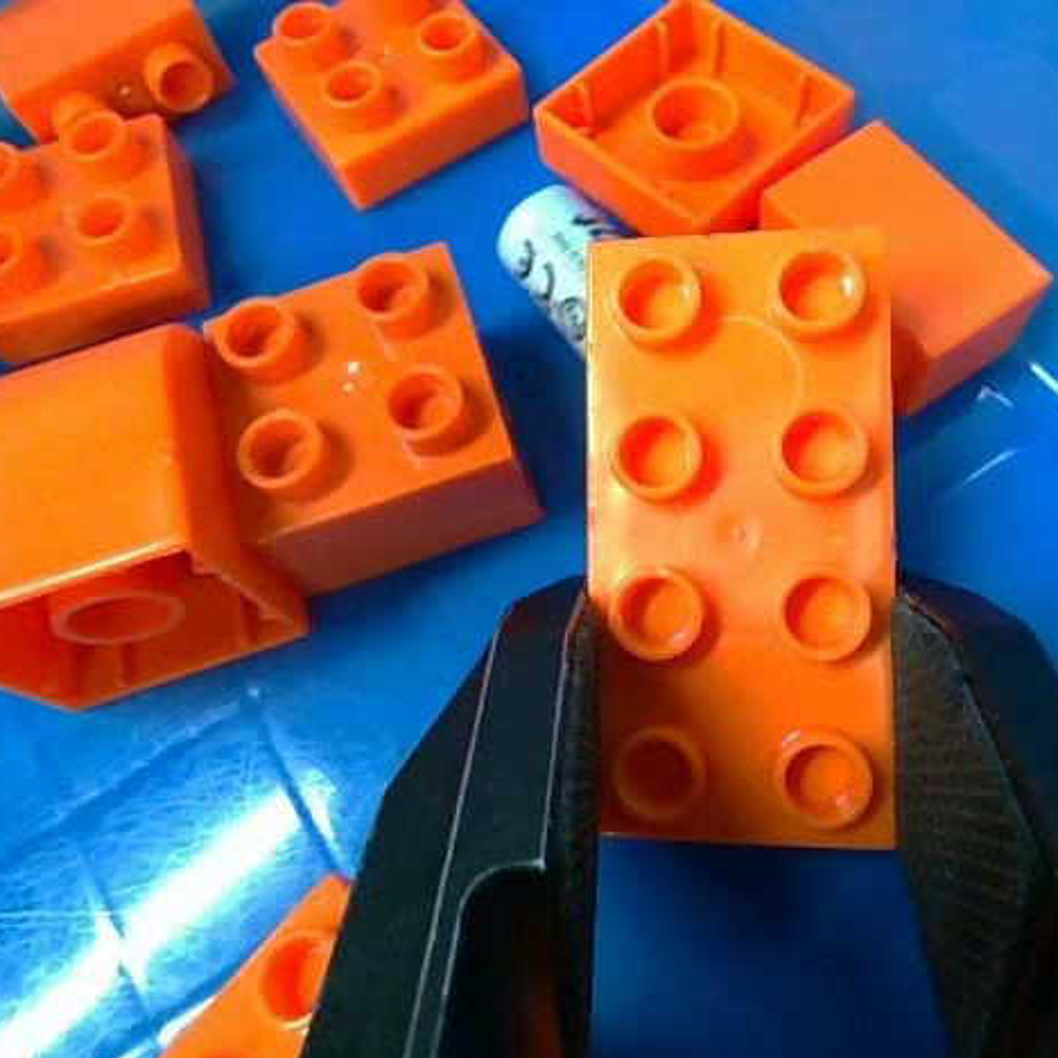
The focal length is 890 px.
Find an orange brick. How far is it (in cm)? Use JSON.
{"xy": [742, 566], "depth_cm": 8.8}
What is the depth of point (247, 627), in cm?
10.8
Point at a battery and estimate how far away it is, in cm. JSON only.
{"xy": [548, 256], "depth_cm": 12.1}
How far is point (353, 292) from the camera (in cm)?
10.5
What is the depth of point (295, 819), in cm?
10.7
